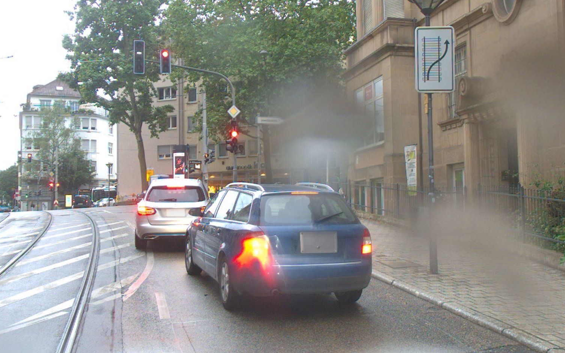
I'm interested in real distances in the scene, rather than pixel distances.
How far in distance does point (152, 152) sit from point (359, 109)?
1800 inches

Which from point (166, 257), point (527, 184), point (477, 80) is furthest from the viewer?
point (477, 80)

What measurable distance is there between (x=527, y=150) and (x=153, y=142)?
181 feet

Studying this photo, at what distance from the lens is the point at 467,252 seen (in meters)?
11.7

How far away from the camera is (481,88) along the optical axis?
1567cm

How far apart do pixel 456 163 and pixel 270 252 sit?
1247 cm

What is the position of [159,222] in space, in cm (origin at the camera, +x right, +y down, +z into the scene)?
(-254, 91, 1245)

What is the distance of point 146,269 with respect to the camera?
1023 cm

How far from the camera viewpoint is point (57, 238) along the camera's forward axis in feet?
50.7

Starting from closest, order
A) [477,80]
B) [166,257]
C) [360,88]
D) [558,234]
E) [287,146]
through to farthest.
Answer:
[558,234] < [166,257] < [477,80] < [360,88] < [287,146]

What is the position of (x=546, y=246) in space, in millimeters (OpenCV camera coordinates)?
(4487, 1132, 10449)

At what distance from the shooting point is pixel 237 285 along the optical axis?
6.96 m

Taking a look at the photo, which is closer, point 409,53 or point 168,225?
point 168,225

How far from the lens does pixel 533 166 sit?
12127mm

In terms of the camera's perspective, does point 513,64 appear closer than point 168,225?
No

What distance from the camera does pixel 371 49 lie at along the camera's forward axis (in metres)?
20.9

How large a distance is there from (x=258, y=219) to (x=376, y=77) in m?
14.8

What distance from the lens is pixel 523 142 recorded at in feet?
44.6

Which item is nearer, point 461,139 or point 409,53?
point 461,139

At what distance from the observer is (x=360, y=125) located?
22658mm

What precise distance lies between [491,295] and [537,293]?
64 centimetres

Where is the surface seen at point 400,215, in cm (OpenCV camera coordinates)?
(335, 106, 1739)

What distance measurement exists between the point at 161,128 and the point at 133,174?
5745 mm
